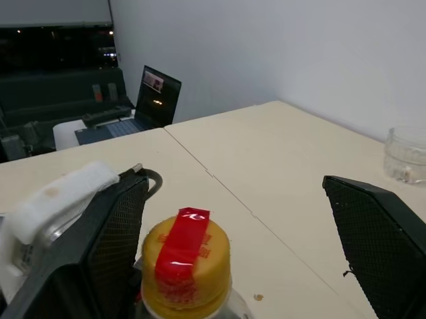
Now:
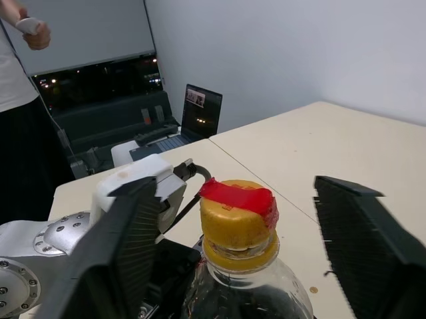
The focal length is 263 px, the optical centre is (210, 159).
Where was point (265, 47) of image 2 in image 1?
[230, 38]
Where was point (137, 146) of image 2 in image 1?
[84, 127]
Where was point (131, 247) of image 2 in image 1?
on the gripper
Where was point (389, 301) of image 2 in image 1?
on the gripper
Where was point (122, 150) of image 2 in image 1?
[66, 129]
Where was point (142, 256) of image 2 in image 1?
on the gripper
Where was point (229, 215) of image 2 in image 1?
moved
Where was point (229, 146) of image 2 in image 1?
[185, 139]
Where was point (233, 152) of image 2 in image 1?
[189, 146]
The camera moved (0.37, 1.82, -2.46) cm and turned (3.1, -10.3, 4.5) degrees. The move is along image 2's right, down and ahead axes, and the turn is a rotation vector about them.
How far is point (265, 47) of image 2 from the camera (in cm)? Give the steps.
Same point in image 1: (230, 38)
Lens distortion: small
With the camera's turn undone = (230, 38) rotated by (-3.1, 10.3, -4.5) degrees = (268, 49)
Parallax in x = 268 - 265 = 3 px, too small to triangulate
Estimated depth ≈ 92.7 cm
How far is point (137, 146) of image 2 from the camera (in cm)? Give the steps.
Same point in image 1: (84, 127)
Lens distortion: small
With the camera's turn undone = (84, 127) rotated by (-3.1, 10.3, -4.5) degrees = (137, 150)
Parallax in y = 150 - 146 = 4 px, too small to triangulate
Estimated depth ≈ 109.7 cm
